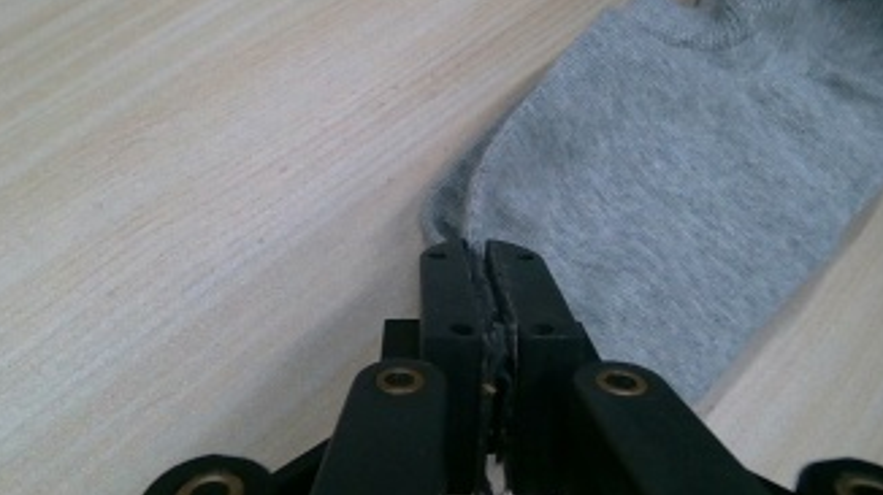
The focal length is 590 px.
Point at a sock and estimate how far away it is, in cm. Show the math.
Position in the image: (689, 160)
Edge pixels: (578, 39), (821, 262)
Size in the image = √((821 - 578)² + (262 - 39)²) = 330 px
Actual size ≈ 8.2 cm
Depth = focal length × actual size / size in the image = 590 × 8.2 / 330 = 14.7 cm
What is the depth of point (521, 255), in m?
0.099
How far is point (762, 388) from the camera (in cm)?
13.3
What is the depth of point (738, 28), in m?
0.164
